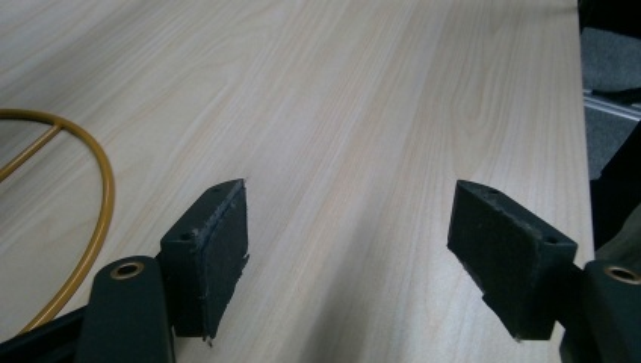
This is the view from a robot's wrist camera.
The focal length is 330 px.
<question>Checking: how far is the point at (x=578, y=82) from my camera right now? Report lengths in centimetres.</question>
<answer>23.6</answer>
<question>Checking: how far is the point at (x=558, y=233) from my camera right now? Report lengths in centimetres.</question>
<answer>7.1</answer>
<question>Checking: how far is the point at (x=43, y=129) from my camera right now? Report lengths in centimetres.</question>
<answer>19.2</answer>
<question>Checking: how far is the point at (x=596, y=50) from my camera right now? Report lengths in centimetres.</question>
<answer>148.6</answer>
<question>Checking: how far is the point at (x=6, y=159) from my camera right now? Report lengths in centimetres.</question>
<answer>18.0</answer>
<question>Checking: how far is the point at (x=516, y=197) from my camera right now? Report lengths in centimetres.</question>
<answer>18.0</answer>
